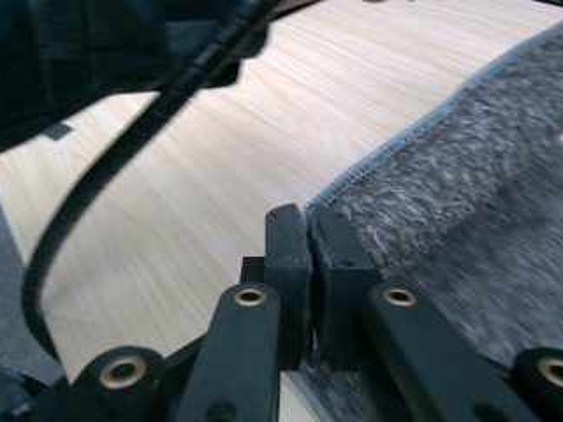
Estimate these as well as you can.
The point at (387, 50) appears at a camera distance of 41 centimeters.
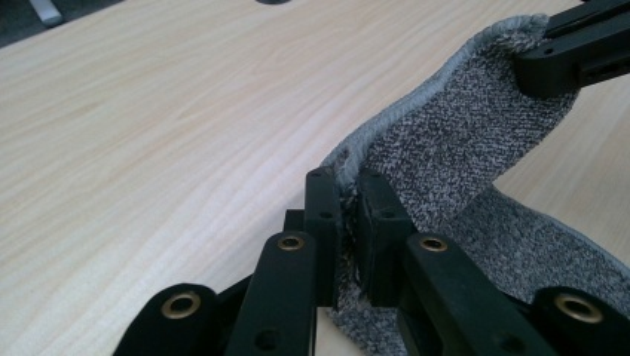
The wooden table at pixel (147, 134) appears at a camera distance of 24 centimeters.
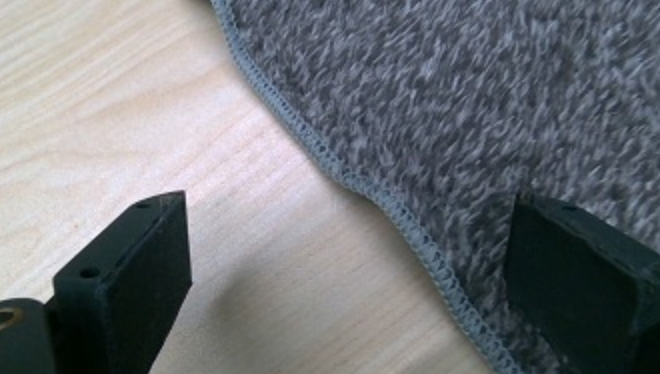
The point at (581, 281) appears at a camera distance of 7 centimeters.
